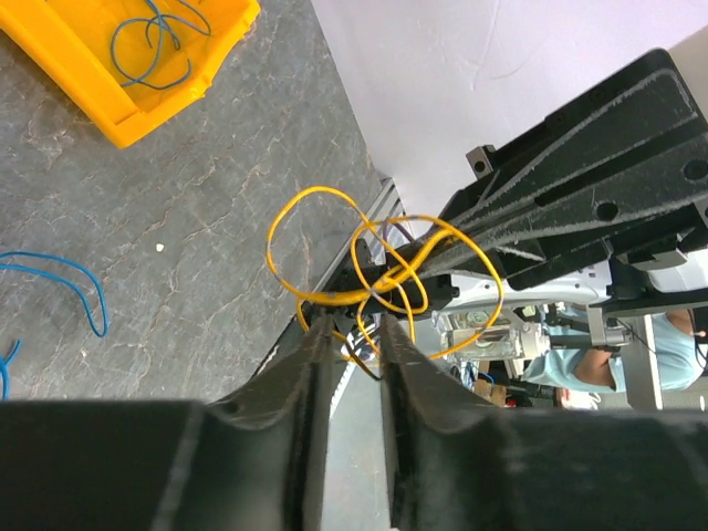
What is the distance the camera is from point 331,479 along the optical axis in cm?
50.0

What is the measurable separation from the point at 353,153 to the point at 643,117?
0.55 meters

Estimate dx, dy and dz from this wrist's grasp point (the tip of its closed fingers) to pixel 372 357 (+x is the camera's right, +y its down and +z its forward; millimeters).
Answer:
(18, 110, 465)

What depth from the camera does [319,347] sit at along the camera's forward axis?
109mm

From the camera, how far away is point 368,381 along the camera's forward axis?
61.5 centimetres

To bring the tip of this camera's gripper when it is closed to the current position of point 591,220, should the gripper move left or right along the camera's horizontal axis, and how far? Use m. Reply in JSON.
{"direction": "right", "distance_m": 0.092}

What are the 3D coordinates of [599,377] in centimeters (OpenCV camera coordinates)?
(87.6, 40.9, 158.2)

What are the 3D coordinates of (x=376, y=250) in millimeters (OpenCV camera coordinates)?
(25, -26, 702)

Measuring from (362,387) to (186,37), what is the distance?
45.6 cm

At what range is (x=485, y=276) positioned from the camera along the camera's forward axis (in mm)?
205

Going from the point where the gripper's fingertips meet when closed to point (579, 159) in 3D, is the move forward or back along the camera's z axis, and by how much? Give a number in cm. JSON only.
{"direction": "forward", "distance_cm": 2.1}

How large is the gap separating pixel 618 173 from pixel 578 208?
20 millimetres

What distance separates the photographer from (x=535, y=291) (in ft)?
1.69

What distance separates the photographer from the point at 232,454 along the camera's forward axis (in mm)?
43

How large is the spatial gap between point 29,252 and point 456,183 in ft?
2.15

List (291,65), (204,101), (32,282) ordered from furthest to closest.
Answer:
(291,65)
(204,101)
(32,282)

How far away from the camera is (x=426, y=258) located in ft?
0.56

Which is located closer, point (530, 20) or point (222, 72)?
point (222, 72)

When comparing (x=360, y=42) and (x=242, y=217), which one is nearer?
(x=242, y=217)

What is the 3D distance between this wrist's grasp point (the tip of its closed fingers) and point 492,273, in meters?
0.08

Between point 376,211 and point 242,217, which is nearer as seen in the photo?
point 242,217

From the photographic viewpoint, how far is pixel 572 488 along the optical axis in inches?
1.17

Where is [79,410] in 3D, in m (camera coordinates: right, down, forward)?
(-0.022, 0.011, 0.033)

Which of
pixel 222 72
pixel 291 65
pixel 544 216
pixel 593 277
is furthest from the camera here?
pixel 291 65

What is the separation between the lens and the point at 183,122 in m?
0.39

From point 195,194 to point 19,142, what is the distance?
0.449 feet

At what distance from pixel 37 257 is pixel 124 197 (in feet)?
0.26
